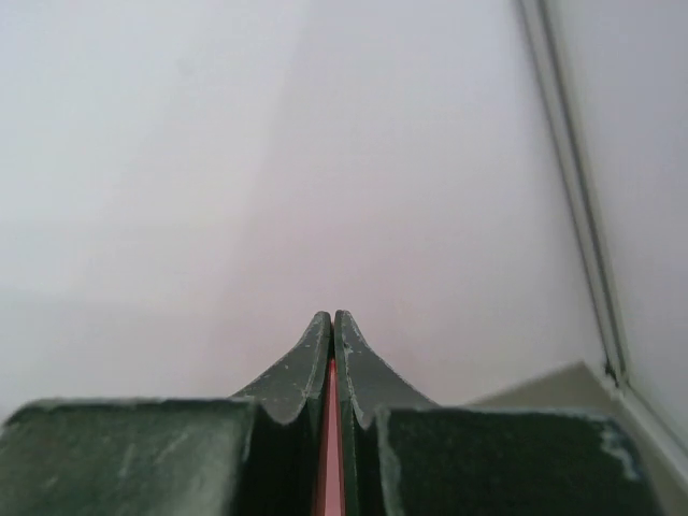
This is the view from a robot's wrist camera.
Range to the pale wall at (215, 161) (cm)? 56.6 centimeters
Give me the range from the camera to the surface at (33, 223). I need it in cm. 59.4 centimeters
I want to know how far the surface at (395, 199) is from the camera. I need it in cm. 60.1 centimeters
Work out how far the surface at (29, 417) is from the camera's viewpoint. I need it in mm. 33 millimeters
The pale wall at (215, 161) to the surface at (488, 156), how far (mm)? 372 millimeters
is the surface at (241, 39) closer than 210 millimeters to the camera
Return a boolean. False
